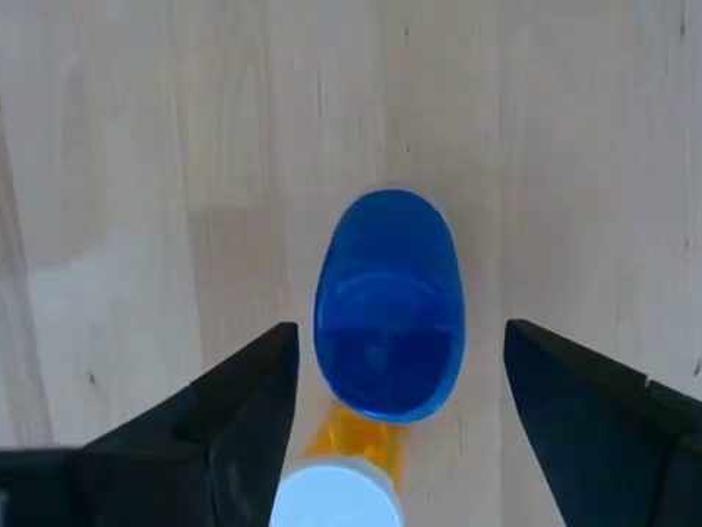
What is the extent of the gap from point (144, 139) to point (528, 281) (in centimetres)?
17.2

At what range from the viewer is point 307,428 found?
21.0cm

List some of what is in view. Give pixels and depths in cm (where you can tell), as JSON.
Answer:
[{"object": "blue-capped bottle", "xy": [389, 303], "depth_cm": 10.5}, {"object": "orange bottle", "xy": [341, 472]}]

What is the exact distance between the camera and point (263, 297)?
20.5cm

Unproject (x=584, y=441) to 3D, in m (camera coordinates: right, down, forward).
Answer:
(0.038, 0.029, 0.075)

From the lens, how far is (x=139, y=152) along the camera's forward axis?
205 millimetres

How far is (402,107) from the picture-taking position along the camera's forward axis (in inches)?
7.29

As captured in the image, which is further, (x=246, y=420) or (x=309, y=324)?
(x=309, y=324)

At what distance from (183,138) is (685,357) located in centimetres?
22.0

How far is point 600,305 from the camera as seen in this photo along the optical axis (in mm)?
180

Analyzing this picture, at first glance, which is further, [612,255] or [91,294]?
[91,294]

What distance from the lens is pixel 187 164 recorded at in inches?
7.96

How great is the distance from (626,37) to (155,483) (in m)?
0.20

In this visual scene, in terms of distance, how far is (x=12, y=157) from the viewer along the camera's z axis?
0.21 m

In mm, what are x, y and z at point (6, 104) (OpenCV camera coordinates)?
(-155, -71, 211)

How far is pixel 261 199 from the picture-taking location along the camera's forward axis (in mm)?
199

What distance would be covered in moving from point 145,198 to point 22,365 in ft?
0.34

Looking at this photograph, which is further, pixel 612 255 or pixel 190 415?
pixel 612 255
